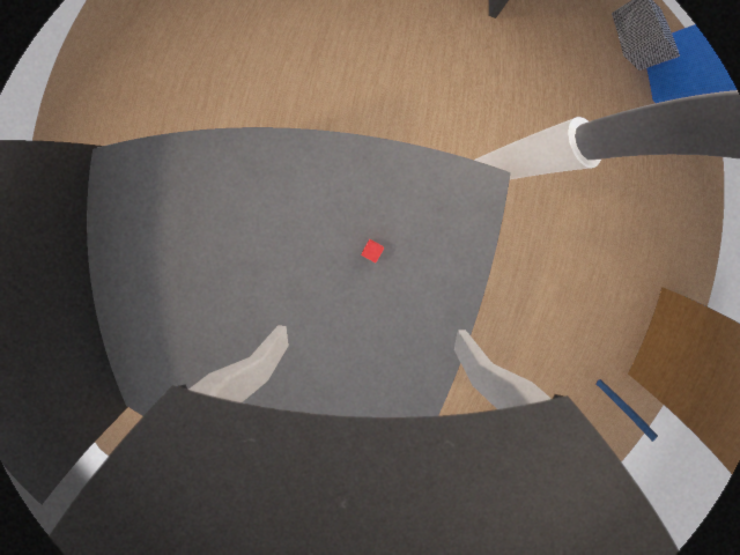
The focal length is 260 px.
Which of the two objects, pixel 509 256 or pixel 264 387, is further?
pixel 509 256

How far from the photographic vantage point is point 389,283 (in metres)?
0.364

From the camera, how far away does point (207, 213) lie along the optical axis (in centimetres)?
33.8

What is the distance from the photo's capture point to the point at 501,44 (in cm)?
78.5

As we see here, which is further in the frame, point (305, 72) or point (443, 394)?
point (305, 72)

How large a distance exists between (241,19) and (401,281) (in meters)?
1.627

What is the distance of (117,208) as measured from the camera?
0.331m

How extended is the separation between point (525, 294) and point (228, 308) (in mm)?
1254

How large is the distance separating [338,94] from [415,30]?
0.524 m

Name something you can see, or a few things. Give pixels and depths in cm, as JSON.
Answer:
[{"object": "cube", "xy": [372, 251], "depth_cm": 33.0}]

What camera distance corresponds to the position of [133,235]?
13.61 inches

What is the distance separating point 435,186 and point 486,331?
1.051 meters

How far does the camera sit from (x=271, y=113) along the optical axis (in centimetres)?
91.9

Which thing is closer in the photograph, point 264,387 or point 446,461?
point 446,461

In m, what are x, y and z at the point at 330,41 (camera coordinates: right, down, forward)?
(-0.184, -1.091, 0.818)

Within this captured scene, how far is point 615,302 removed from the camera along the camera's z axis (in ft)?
3.705

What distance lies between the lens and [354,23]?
787 millimetres

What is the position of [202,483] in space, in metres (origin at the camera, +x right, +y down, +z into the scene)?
(-0.025, 0.031, 0.024)
